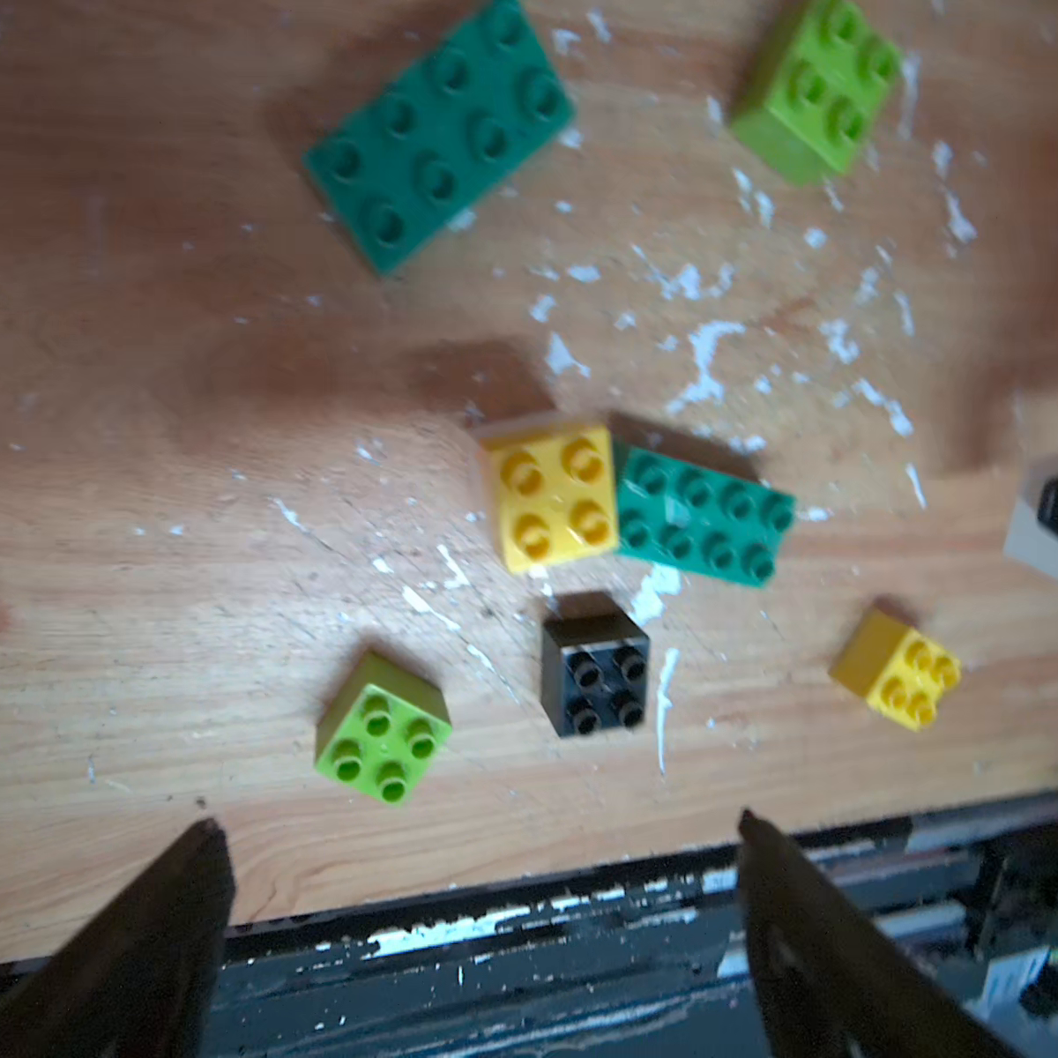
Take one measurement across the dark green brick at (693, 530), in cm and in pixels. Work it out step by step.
Physical span ≈ 3.2 cm
Edges: (683, 571), (709, 469)
Span in pixels = sqrt((709 - 683)^2 + (571 - 469)^2) = 105 px
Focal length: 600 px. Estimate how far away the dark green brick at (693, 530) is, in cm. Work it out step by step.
Distance = focal length * physical span / span in pixels = 600 * 3.2 / 105 = 18.3 cm
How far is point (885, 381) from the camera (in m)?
0.21
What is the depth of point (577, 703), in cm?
19.7
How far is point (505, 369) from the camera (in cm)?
18.3
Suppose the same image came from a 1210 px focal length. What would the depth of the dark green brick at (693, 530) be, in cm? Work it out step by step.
Distance = focal length * physical span / span in pixels = 1210 * 3.2 / 105 = 36.9 cm
